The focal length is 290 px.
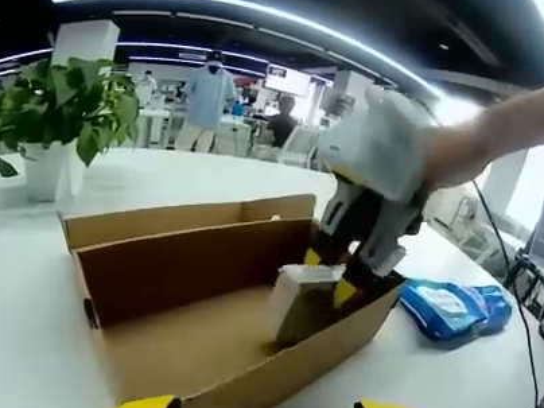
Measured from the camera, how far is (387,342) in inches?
11.94

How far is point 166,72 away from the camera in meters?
5.666

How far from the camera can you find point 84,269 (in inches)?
7.69

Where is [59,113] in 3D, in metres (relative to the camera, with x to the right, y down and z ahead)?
(-0.356, -0.183, 0.376)

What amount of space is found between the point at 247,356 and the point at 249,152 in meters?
3.042

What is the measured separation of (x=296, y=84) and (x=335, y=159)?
343.7 cm

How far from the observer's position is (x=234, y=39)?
5131 millimetres

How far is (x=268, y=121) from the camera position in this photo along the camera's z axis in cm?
304.9

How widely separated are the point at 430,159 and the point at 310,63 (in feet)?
21.961

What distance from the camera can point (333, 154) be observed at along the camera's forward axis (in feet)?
0.675

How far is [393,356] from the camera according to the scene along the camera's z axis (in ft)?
0.921

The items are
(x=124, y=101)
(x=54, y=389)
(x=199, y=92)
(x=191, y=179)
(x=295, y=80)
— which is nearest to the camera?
(x=54, y=389)

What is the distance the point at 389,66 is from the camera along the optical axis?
14.667 ft

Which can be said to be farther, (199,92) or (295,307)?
(199,92)

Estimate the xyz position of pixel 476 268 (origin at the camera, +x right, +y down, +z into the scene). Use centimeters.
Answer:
(62.9, 15.8, 69.5)

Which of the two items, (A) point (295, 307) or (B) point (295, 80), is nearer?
(A) point (295, 307)

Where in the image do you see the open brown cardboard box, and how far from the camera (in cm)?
(214, 326), 26.5 cm

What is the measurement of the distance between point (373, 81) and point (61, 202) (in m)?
6.331
